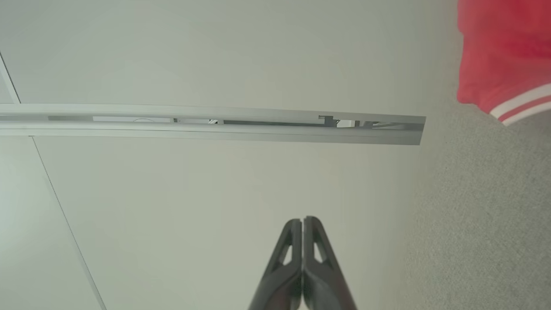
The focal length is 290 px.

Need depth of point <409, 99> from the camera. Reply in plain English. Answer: From where the picture was taken, point <409, 99> is about 66.8 centimetres away.
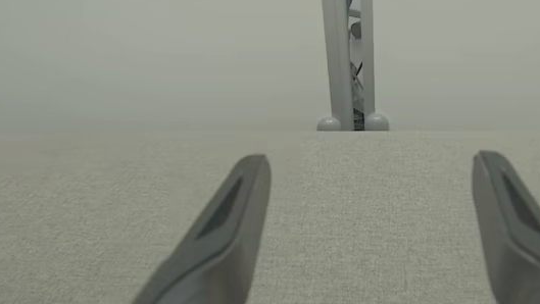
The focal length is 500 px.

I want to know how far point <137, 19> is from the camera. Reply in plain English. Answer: Relative to the camera, point <137, 19> sits at a depth of 78.9 centimetres.
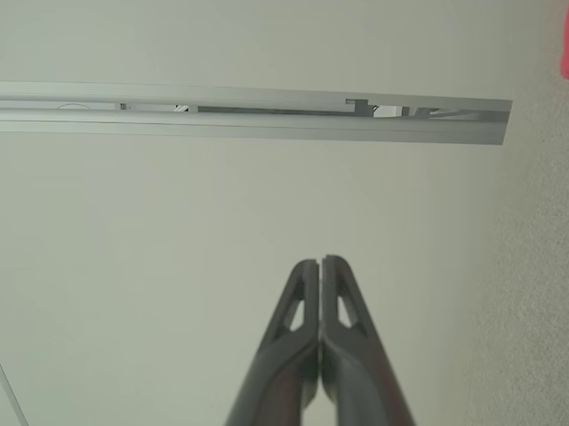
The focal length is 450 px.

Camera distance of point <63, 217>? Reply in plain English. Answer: Seen from the camera, point <63, 217> lies at a depth of 84.8 centimetres.
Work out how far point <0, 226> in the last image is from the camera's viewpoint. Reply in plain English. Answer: Point <0, 226> in the last image appears at a camera distance of 87.3 centimetres.
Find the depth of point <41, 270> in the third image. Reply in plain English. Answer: From the lens, point <41, 270> in the third image is about 90.8 centimetres away.
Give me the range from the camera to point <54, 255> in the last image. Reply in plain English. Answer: The distance from the camera to point <54, 255> in the last image is 88.8 centimetres.
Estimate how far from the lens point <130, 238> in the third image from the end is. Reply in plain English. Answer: From the lens, point <130, 238> in the third image from the end is about 90.9 centimetres away.
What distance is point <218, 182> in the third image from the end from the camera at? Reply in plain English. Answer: The camera is separated from point <218, 182> in the third image from the end by 80.4 centimetres.
